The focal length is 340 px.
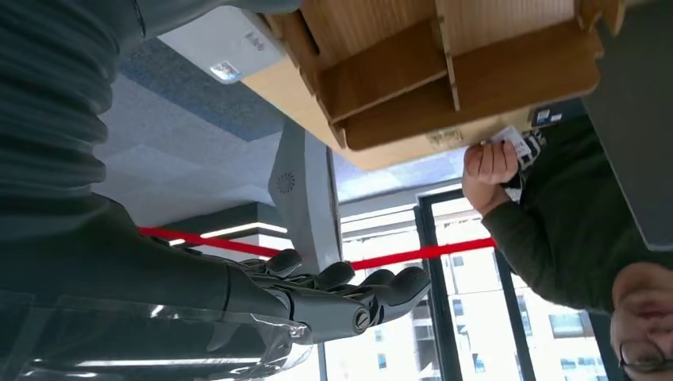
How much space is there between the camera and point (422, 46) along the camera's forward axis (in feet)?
0.864

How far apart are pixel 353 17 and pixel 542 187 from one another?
0.687 m

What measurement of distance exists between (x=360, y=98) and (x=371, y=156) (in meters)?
0.398

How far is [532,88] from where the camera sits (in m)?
0.262

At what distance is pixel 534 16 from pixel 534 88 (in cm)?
5.8

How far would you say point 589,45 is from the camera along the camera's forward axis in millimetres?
257

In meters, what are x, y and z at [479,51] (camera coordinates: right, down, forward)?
(0.122, -0.122, 0.287)

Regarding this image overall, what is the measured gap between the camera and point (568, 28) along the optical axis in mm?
266

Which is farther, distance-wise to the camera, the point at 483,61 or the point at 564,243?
the point at 564,243

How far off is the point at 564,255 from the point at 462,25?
0.634m

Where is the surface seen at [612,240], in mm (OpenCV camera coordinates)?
(544, 89, 664)

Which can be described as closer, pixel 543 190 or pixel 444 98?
pixel 444 98

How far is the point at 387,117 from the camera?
303 millimetres

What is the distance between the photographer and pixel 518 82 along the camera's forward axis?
0.267m

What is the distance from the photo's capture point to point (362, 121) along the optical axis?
0.312 meters

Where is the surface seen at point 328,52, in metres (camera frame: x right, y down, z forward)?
(-0.006, -0.121, 0.291)

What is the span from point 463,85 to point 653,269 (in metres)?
0.623

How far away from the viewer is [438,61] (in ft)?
0.833

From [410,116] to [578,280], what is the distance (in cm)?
63.5

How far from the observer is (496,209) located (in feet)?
2.473
